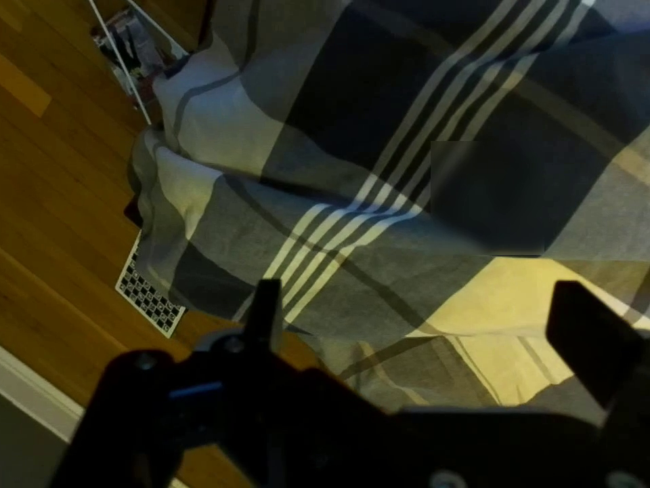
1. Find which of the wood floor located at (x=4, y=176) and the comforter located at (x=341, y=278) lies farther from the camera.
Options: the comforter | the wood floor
the wood floor
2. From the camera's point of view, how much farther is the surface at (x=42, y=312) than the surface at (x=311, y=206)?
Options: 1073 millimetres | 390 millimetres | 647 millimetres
1073 millimetres
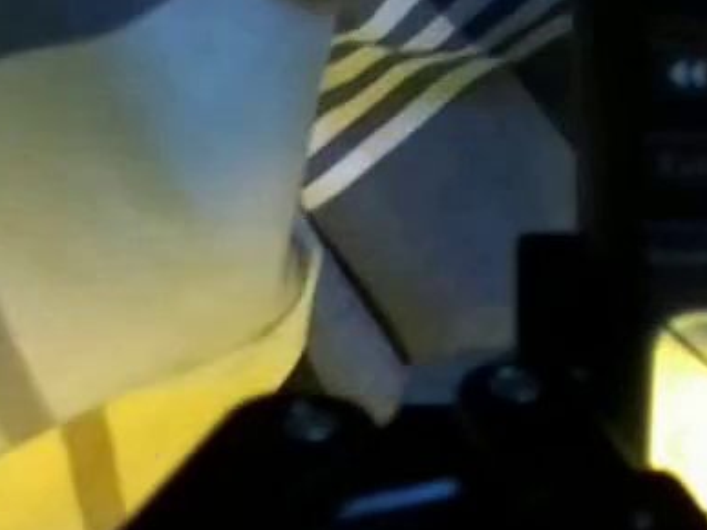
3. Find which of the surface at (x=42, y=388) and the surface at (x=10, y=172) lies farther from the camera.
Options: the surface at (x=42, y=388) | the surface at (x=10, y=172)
the surface at (x=42, y=388)
